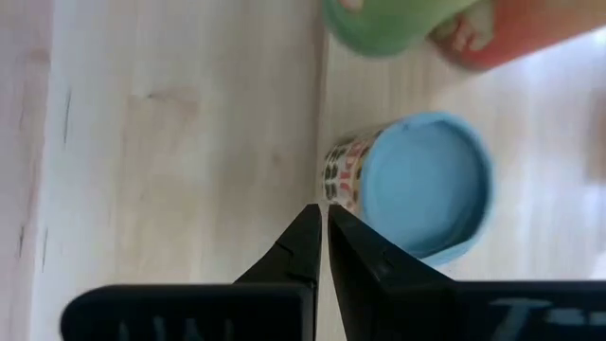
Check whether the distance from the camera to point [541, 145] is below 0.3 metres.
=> yes
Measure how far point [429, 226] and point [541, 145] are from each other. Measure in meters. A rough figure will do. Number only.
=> 0.14
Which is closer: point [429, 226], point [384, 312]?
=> point [384, 312]
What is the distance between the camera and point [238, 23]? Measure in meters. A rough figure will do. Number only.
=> 0.21
